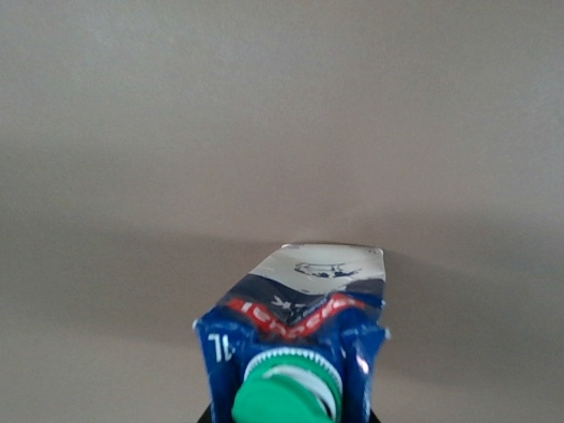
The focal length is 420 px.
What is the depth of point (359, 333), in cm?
11.9
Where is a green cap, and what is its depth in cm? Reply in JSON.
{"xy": [288, 401], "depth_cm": 10.6}
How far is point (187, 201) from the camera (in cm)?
29.7
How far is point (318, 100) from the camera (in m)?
0.274
